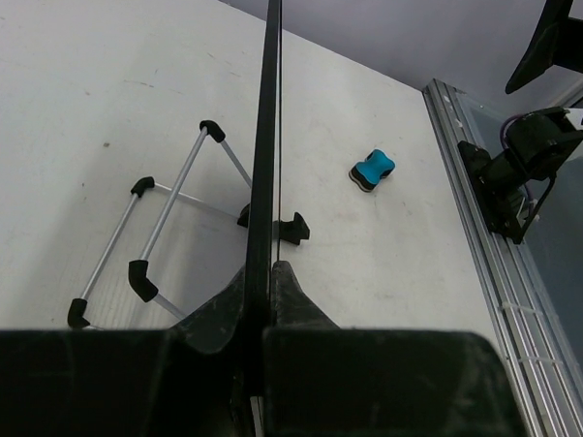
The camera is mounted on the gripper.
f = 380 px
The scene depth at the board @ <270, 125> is 122 millimetres.
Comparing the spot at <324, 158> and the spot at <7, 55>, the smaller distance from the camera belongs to the spot at <7, 55>.
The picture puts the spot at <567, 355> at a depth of 502 millimetres.
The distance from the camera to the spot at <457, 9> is 703 millimetres.
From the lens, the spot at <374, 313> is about 402 millimetres away.
